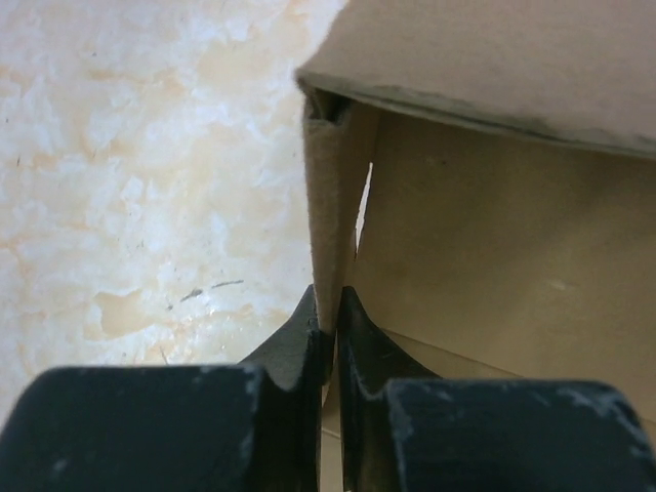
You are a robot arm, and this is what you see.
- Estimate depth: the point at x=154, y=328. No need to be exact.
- 9 inches.
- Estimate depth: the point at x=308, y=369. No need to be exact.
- 3 inches.
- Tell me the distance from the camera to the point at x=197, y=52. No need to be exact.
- 11 inches.
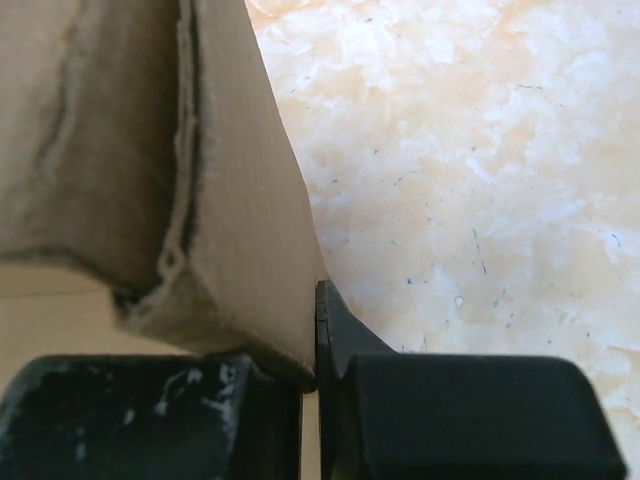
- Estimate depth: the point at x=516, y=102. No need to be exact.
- 9 inches.
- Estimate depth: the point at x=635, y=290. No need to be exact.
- 7 inches.
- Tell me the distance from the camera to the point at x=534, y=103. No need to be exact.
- 8 inches.
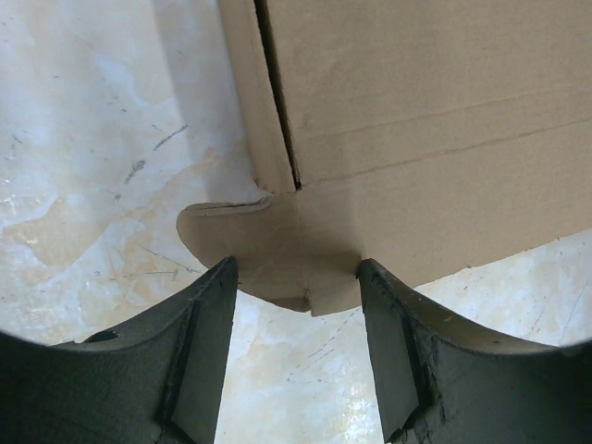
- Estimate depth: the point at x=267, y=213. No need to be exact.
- 6 inches.
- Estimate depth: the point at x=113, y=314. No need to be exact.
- 7 inches.
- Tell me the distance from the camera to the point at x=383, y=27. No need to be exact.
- 5 inches.
